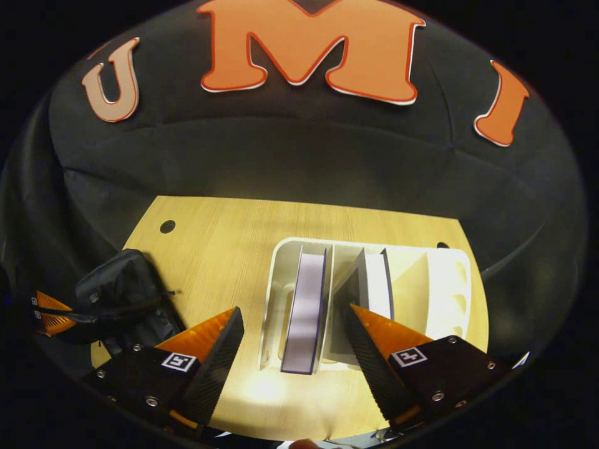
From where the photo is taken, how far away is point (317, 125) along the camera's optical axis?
1.095ft

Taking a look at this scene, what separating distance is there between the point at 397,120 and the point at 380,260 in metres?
0.285

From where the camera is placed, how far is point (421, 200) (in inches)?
19.12

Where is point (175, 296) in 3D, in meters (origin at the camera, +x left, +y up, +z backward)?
(0.283, -0.187, -0.372)

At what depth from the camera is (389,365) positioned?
2.49 inches

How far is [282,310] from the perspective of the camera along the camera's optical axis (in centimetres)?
37.6

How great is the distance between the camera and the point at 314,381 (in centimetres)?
27.0

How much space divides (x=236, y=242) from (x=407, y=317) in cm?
42.9

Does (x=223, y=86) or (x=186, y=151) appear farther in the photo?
(x=186, y=151)

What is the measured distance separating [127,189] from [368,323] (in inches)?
28.08

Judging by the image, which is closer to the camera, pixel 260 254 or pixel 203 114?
pixel 203 114

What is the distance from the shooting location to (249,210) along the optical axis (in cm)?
56.3

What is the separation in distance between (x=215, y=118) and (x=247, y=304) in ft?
1.453

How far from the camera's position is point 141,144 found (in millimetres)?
364

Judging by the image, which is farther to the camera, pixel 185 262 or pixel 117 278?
pixel 185 262

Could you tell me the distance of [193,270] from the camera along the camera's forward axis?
0.425 metres

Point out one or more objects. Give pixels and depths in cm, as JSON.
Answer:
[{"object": "schoolbag", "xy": [123, 300], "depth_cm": 27.4}, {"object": "purple-edged book", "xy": [306, 306], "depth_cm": 18.5}, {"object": "bookshelf", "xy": [448, 280], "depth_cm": 26.1}]

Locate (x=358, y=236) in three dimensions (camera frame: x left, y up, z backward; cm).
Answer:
(-15.1, -3.4, -49.9)
